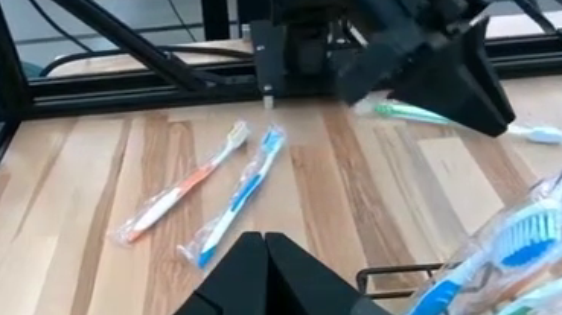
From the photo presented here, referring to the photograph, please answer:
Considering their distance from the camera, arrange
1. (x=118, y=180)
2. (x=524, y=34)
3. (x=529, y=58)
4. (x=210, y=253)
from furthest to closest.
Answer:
(x=524, y=34) > (x=529, y=58) > (x=118, y=180) > (x=210, y=253)

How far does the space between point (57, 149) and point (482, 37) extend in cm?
42.9

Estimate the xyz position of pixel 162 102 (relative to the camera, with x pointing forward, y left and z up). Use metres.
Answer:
(0.591, 0.146, 0.067)

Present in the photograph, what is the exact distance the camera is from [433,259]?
1.335ft

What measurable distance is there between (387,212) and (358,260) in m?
0.06

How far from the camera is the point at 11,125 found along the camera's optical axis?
56.4 centimetres

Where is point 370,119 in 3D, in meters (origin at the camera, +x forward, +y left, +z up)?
(0.565, -0.097, 0.042)

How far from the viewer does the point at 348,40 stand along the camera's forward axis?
62.1 centimetres

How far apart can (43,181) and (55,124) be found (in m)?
0.11

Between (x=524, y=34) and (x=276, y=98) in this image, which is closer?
(x=276, y=98)

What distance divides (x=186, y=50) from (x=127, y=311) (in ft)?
1.42

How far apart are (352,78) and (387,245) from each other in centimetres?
16.5

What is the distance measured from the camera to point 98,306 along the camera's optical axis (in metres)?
0.37

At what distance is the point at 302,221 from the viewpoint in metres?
0.44

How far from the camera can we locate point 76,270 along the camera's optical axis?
394mm

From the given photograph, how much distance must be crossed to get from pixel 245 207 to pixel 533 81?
393mm

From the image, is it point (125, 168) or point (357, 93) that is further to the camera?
point (125, 168)

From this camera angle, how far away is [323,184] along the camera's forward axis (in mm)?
478

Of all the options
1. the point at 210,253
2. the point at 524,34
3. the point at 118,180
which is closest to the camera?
the point at 210,253

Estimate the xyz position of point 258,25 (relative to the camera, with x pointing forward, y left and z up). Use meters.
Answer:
(0.719, 0.035, 0.191)

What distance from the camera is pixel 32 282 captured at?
38.3cm

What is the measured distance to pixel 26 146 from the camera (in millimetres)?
533
